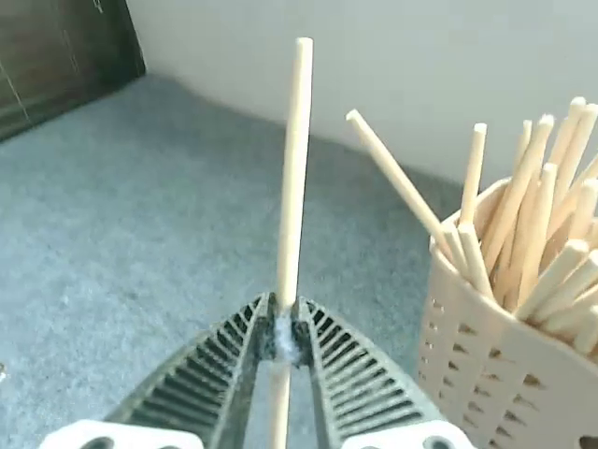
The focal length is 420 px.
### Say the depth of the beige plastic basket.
About 177 millimetres.

